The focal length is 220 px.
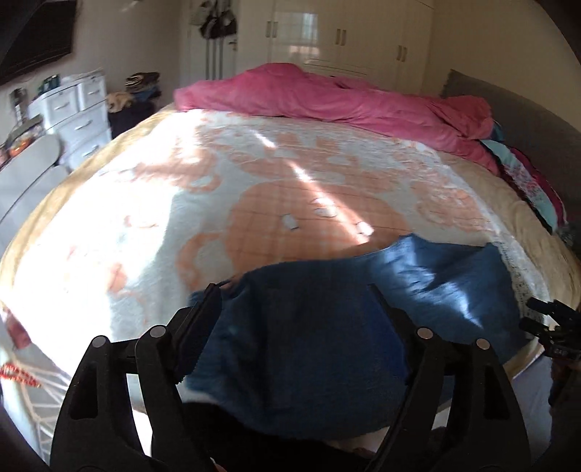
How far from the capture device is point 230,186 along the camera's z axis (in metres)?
0.370

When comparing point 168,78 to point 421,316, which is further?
point 168,78

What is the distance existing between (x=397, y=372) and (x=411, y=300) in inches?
7.67

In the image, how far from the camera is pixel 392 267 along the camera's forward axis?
0.256m

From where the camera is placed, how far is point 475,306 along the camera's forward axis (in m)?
0.212

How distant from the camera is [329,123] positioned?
75.5cm

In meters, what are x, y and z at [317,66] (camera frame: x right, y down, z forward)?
(0.326, -1.959, 2.116)

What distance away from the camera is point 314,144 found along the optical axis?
0.560 meters

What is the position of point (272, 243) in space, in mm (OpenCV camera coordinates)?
(-23, 15, 286)

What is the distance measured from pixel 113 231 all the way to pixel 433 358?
38.1 cm

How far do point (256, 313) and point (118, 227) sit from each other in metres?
0.267

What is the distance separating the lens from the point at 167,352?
0.201 ft

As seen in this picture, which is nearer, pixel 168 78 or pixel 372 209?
pixel 372 209

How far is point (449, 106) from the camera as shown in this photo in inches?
35.06

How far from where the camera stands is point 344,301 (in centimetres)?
21.6

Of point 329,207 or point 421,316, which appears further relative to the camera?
point 329,207

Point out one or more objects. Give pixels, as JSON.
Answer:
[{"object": "grey headboard", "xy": [526, 120]}]

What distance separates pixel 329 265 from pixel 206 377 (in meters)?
0.168
